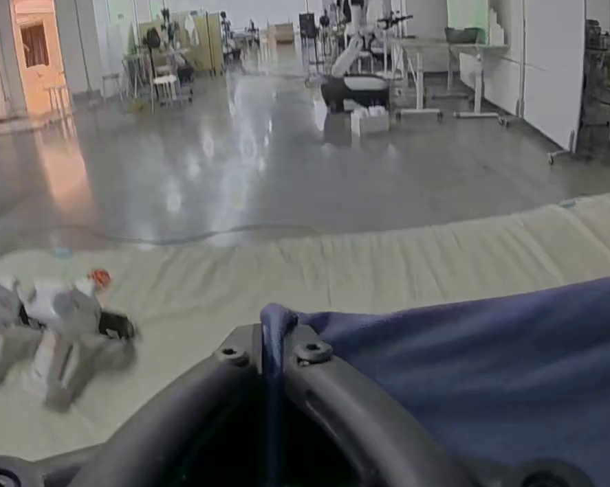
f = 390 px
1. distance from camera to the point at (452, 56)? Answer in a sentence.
From the lens, the point at (452, 56) is about 393 centimetres away.
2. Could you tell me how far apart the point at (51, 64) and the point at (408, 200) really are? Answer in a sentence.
A straight line from the point at (51, 64) to the point at (408, 200) would be 654 centimetres long.
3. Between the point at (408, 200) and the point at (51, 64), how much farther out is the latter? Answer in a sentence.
Relative to the point at (408, 200), the point at (51, 64) is further back by 316 centimetres.
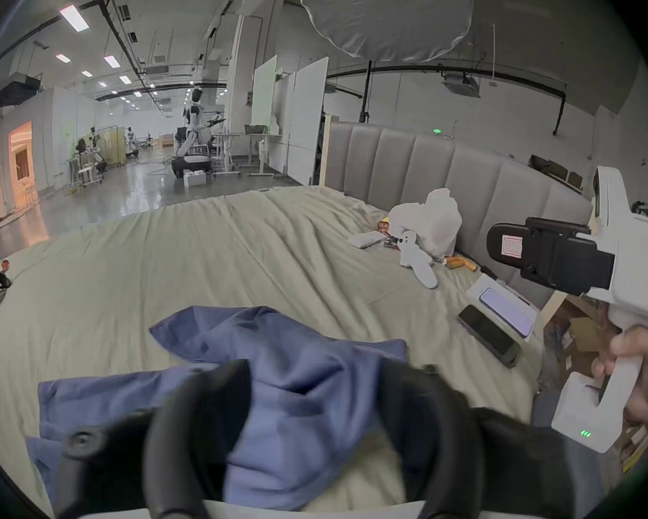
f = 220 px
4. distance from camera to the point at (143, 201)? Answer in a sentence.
From the lens, the point at (143, 201) is about 218 centimetres away.
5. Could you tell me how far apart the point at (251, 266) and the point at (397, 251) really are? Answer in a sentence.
A straight line from the point at (251, 266) to the point at (397, 251) would be 40 centimetres long.
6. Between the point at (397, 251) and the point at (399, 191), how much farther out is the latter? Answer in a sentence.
Relative to the point at (397, 251), the point at (399, 191) is further back by 17 centimetres.
